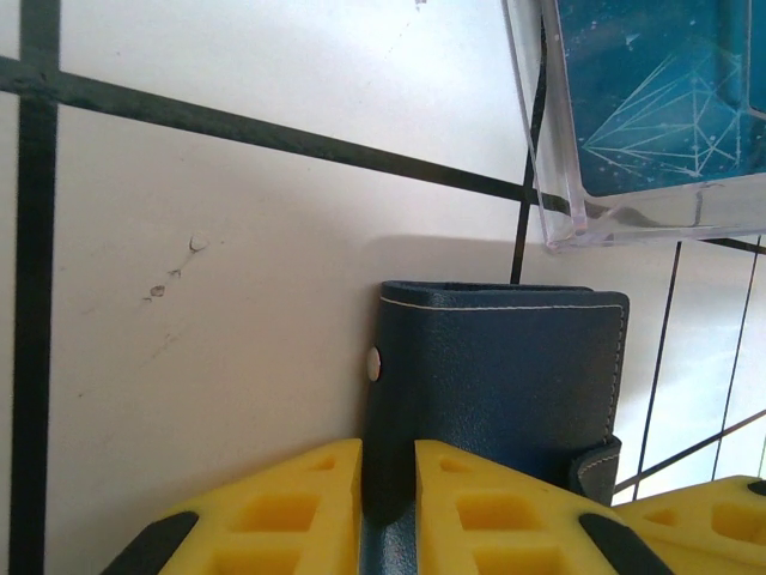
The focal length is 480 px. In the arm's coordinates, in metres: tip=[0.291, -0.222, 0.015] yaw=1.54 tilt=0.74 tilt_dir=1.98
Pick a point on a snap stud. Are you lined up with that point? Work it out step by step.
Snap stud: at (375, 362)
Going straight down, the gripper lands at: (387, 462)
Offset right in the image ≈ -0.002 m
Offset up in the image ≈ 0.020 m
Image right, in the arm's axes = (cos(yaw), sin(yaw)) = (cos(1.54), sin(1.54)) = (0.031, 1.000)
Image up, in the arm's axes = (-sin(yaw), cos(yaw)) = (-1.000, 0.031)
Move = offset right × image right + offset up × image up = -0.002 × (0.031, 1.000) + 0.020 × (-1.000, 0.031) = (-0.020, -0.001) m
Goal = tip + move = (0.291, -0.222) + (-0.020, -0.001) = (0.271, -0.223) m
Length of the move = √((-0.020)² + (-0.001)²) = 0.02002 m
Lined up (within 0.02 m)? 0.02002 ≥ 0.02, so no
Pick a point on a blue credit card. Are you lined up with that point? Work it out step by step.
Blue credit card: at (652, 96)
Going straight down, the gripper lands at: (387, 462)
Offset right in the image ≈ 0.056 m
Offset up in the image ≈ 0.073 m
Image right, in the arm's axes = (cos(yaw), sin(yaw)) = (cos(1.54), sin(1.54)) = (0.031, 1.000)
Image up, in the arm's axes = (-sin(yaw), cos(yaw)) = (-1.000, 0.031)
Move = offset right × image right + offset up × image up = 0.056 × (0.031, 1.000) + 0.073 × (-1.000, 0.031) = (-0.071, 0.058) m
Goal = tip + move = (0.291, -0.222) + (-0.071, 0.058) = (0.220, -0.164) m
Length of the move = √((-0.071)² + 0.058²) = 0.092 m
Lined up (within 0.02 m)? 0.092 ≥ 0.02, so no
